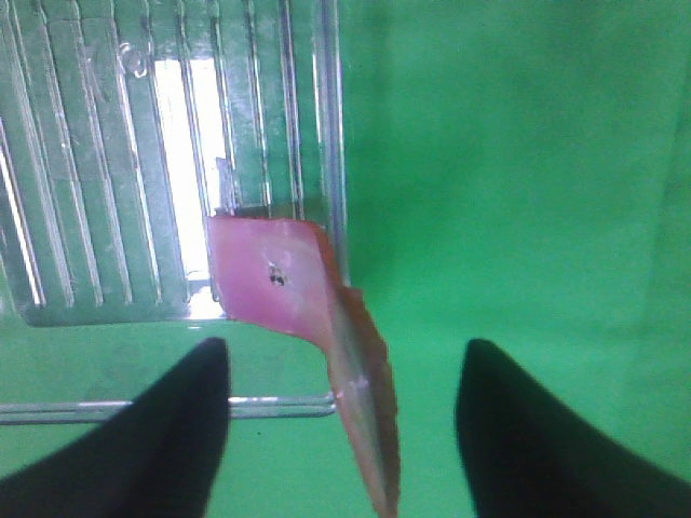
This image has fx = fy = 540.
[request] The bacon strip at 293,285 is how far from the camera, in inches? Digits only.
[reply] 7.2
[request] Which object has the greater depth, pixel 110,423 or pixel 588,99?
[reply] pixel 588,99
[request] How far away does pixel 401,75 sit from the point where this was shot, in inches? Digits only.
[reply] 6.9
